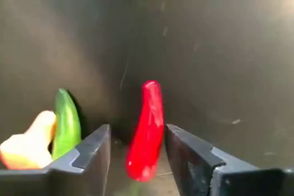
Operator: To get the tool pointing straight at the red pepper at x=148, y=128, which way do I go and by how much?
Robot: 0.1 inches right, 0.2 inches up
Operator: fingertips—the green pepper at x=66, y=125 distance?
Robot: 1.8 inches
